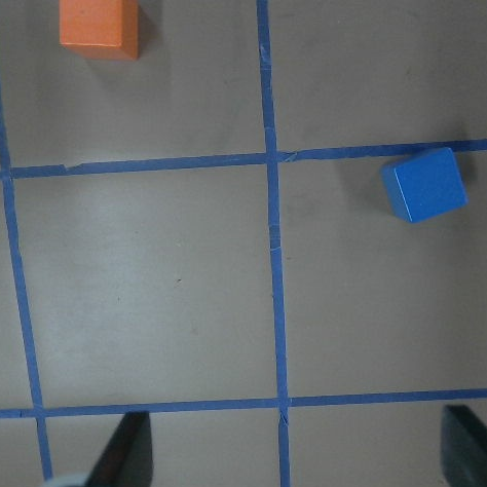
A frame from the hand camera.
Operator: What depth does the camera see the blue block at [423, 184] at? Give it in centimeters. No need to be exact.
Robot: Roughly 39 cm
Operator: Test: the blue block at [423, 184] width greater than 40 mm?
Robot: Yes
